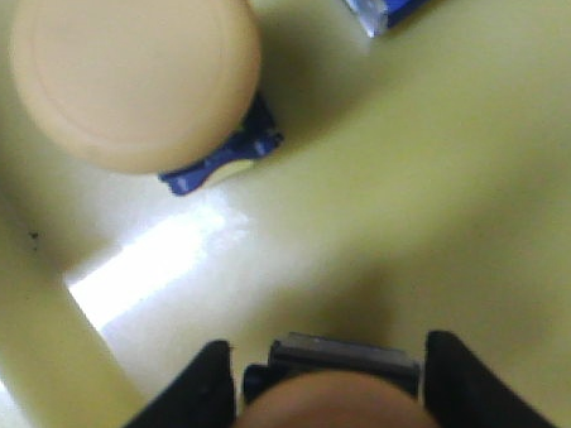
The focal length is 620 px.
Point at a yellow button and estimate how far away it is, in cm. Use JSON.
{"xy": [134, 52], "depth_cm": 9.7}
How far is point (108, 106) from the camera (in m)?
0.10
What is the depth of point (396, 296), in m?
0.18
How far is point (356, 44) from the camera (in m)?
0.17
